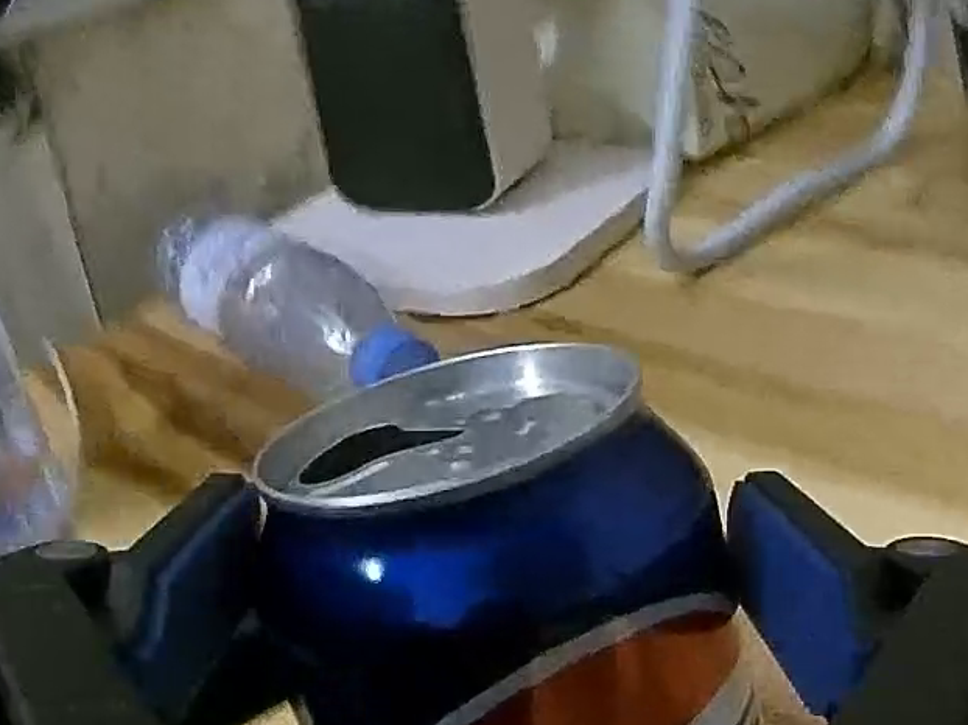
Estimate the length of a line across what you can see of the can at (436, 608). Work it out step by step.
Real size: about 5.0 cm
Edge pixels: (272, 640), (727, 552)
Apparent size = sqrt((727 - 272)^2 + (640 - 552)^2) = 463 px
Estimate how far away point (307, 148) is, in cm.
79.0
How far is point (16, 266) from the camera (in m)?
0.665
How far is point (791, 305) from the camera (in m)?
0.521
